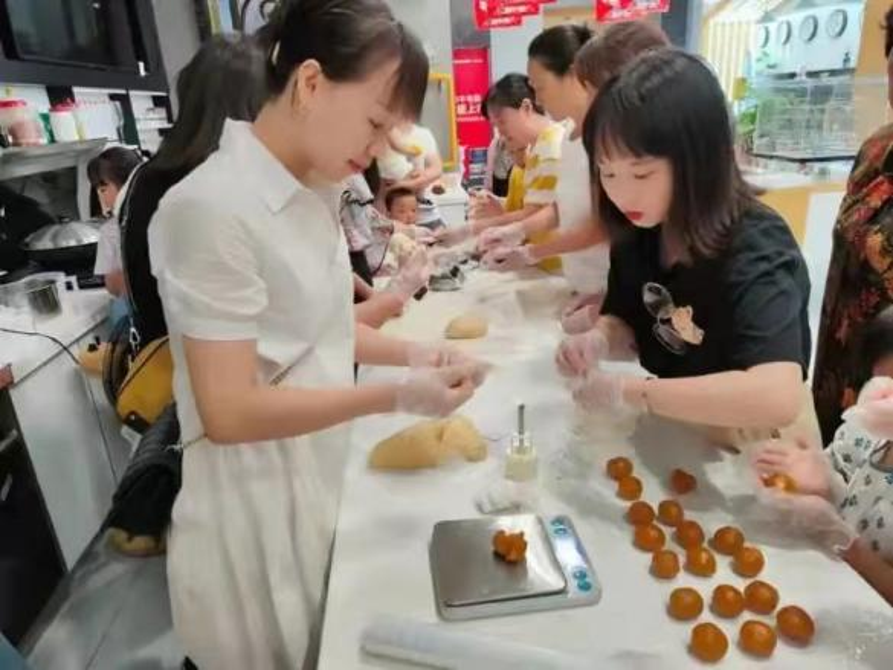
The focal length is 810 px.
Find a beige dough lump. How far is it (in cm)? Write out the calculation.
Position in the image: (429, 444)
Edges: (370, 457), (481, 435)
Span in pixels = √((481 − 370)² + (457 − 435)²) = 113 px
Actual span ≈ 19.6 cm
Distance = focal length × actual span ÷ span in pixels = 810 × 19.6 ÷ 113 = 140.5 cm
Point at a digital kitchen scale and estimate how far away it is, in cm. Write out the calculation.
Position in the image: (504, 580)
Edges: (431, 568), (594, 571)
Span in pixels = √((594 − 431)² + (571 − 568)²) = 163 px
Actual span ≈ 23.0 cm
Distance = focal length × actual span ÷ span in pixels = 810 × 23.0 ÷ 163 = 114.3 cm
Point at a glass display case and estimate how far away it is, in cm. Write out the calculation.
Position in the image: (815, 116)
Edges: (739, 124), (886, 106)
Span in pixels = √((886 − 739)² + (124 − 106)²) = 148 px
Actual span ≈ 74.6 cm
Distance = focal length × actual span ÷ span in pixels = 810 × 74.6 ÷ 148 = 408.3 cm
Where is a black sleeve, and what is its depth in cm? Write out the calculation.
Position in the image: (768, 296)
Edges: (764, 222), (771, 362)
Span in pixels = √((771 − 764)² + (362 − 222)²) = 140 px
Actual span ≈ 21.3 cm
Distance = focal length × actual span ÷ span in pixels = 810 × 21.3 ÷ 140 = 123.2 cm
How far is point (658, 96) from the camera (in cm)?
120.8
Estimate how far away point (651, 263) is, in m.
1.442
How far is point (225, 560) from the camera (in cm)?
125.6
